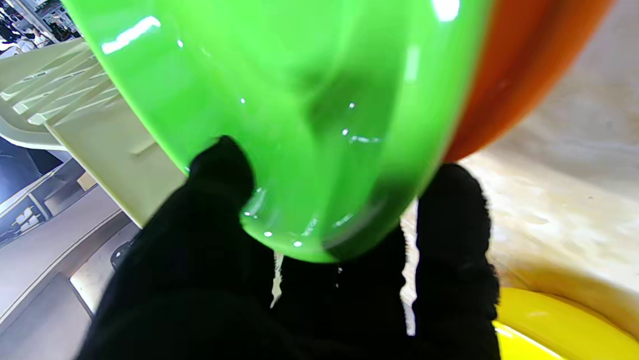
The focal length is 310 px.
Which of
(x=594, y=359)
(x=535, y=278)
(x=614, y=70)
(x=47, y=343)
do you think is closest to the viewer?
(x=614, y=70)

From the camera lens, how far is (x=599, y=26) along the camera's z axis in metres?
0.086

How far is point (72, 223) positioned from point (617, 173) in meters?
0.951

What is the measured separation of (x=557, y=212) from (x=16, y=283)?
0.993 meters

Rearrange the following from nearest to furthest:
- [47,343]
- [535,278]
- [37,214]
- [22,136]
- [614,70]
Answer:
[614,70], [535,278], [22,136], [47,343], [37,214]

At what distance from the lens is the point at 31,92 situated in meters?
0.293

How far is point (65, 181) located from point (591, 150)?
1.105 meters

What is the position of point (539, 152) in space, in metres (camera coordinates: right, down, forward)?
(0.090, -0.011, 0.127)

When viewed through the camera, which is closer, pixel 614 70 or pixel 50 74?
pixel 614 70

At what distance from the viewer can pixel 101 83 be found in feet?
1.017

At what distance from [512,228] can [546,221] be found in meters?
0.024

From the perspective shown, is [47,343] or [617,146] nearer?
[617,146]

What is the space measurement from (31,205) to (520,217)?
1.065m

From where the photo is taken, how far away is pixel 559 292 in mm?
183

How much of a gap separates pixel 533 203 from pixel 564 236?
23 millimetres

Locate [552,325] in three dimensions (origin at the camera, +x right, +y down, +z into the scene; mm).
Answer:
(117, 73, 153)

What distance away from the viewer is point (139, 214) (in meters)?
0.234

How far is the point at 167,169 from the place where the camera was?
0.841ft

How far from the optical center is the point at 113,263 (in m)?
0.651

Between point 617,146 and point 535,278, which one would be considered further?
point 535,278

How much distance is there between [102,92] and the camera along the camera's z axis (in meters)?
0.306

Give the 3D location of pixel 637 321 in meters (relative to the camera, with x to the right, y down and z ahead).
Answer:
(0.162, 0.072, 0.154)

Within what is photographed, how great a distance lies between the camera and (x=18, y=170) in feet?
7.441
